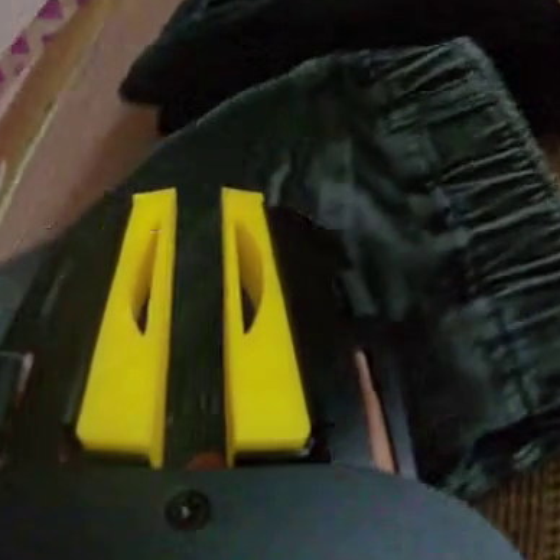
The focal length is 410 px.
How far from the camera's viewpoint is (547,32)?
19.8cm

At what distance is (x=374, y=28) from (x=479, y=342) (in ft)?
0.659

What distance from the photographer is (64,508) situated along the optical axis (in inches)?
1.83

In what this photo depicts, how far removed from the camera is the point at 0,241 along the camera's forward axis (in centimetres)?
71.0

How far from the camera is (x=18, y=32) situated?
175.5cm

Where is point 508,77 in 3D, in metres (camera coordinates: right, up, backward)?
(0.143, 0.112, -0.209)

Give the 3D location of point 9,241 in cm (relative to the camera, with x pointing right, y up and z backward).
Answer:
(-52.0, 5.6, -67.7)

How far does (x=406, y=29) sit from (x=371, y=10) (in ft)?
0.101

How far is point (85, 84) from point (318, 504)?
1.025m

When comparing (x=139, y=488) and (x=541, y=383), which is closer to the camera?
(x=139, y=488)

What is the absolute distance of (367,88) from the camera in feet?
0.785

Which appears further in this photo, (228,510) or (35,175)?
(35,175)

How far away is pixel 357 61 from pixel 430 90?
2.09 inches

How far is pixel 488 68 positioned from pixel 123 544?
26.0 centimetres

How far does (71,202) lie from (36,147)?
417 millimetres

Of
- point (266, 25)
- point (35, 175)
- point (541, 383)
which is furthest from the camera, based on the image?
point (35, 175)

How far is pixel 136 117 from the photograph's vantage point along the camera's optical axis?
1.843ft

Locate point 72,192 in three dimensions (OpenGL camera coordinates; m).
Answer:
(-0.330, 0.132, -0.586)

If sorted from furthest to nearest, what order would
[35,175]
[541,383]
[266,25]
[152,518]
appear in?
[35,175] → [266,25] → [541,383] → [152,518]

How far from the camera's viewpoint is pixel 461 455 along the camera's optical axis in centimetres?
16.8

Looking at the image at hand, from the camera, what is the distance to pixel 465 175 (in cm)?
20.1

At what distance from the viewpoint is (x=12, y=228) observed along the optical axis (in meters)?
0.693

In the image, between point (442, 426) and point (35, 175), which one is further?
point (35, 175)
